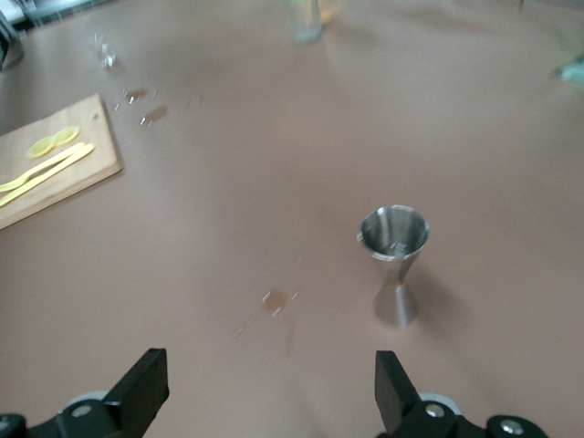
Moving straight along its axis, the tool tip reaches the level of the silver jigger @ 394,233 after 102 millimeters.
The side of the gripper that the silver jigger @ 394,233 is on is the right.
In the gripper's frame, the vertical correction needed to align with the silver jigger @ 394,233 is 46 millimeters up.
